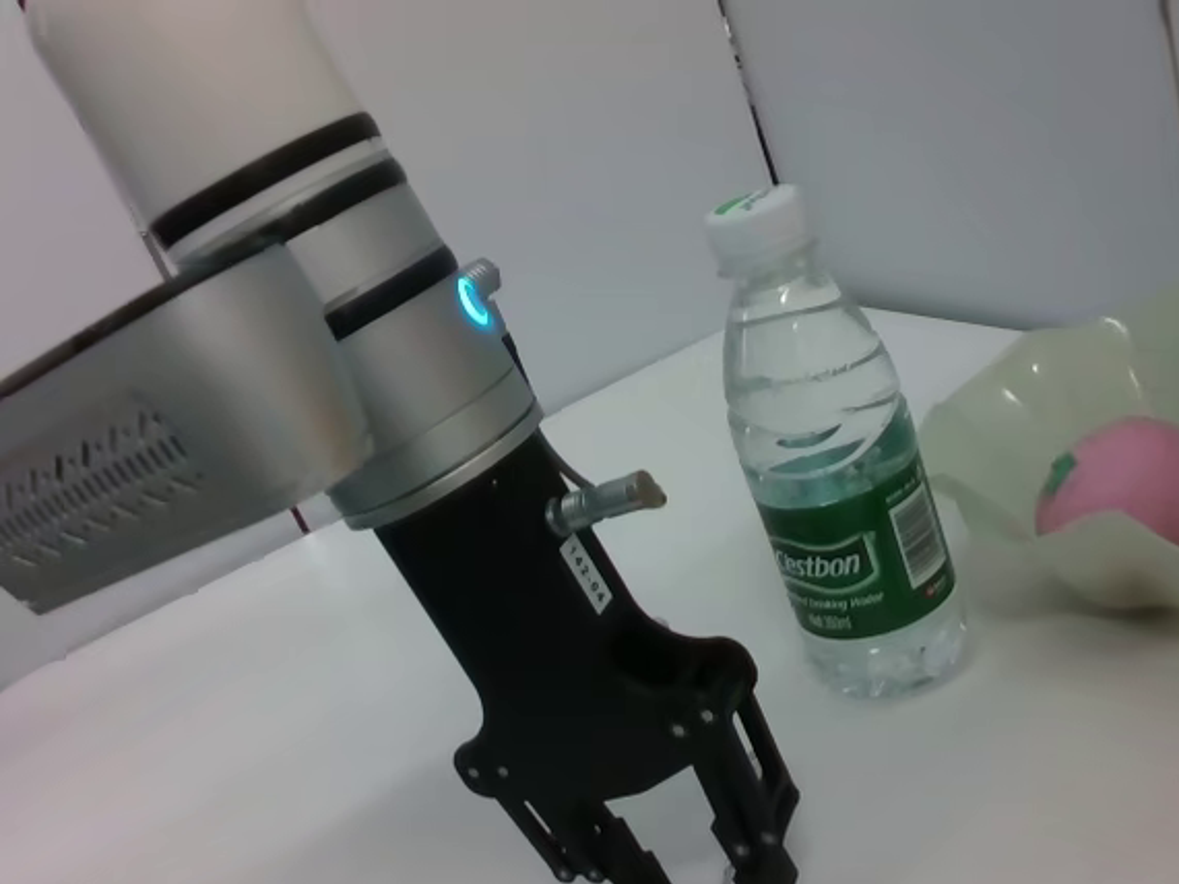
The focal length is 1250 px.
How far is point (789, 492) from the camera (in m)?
0.41
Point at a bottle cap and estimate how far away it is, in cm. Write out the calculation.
Pixel: (754, 228)
Opposite edges: (710, 245), (804, 211)
Size in pixels = sqrt((804 - 710)**2 + (245 - 211)**2) = 100 px
Real size ~ 3.1 cm
Depth = focal length * real size / size in pixels = 1250 * 3.1 / 100 = 38.8 cm
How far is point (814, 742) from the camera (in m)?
0.44
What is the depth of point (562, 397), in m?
0.88
